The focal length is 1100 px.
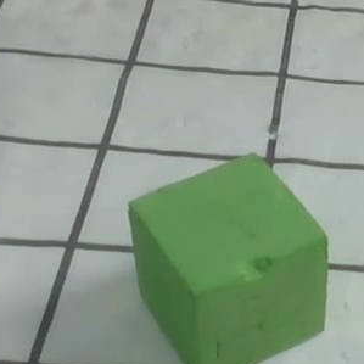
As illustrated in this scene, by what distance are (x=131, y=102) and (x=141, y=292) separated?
0.272 ft

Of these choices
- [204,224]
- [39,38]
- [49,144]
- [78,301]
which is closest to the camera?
[204,224]

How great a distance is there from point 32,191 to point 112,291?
0.04 metres

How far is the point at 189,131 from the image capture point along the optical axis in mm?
330

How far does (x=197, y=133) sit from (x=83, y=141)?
3.3 cm

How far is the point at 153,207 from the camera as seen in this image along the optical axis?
0.834 feet

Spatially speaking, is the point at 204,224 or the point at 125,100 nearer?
the point at 204,224

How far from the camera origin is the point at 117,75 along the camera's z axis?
0.35 m

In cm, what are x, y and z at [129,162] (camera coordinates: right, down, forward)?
(-1.5, -0.6, 32.1)

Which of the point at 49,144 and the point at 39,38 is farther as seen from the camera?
the point at 39,38

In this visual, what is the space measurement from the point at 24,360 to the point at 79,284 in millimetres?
26

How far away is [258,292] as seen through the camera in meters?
0.24

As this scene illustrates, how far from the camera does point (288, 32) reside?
365 millimetres

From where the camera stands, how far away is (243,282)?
239 mm

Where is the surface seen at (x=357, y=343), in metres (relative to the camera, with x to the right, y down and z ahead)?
(0.043, 0.040, 0.267)

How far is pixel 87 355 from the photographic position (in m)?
0.27

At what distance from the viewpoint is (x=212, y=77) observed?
0.35 meters
